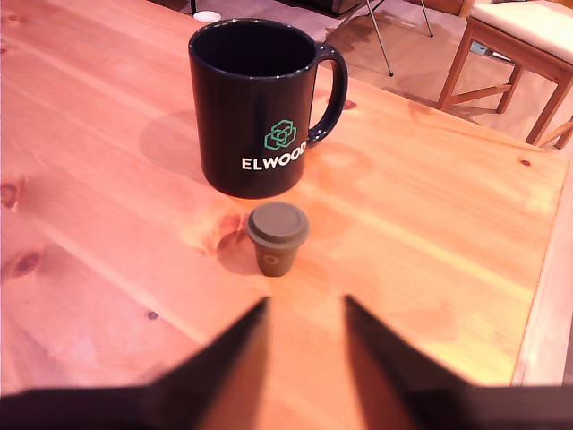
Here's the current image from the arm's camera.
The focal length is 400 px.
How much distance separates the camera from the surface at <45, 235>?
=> 0.261 m
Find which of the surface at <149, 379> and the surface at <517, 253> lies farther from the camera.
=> the surface at <517, 253>
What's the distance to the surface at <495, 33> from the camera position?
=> 1.304 m
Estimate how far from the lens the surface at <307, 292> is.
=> 0.248 m
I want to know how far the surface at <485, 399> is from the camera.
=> 0.053 m
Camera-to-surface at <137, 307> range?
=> 0.232 m
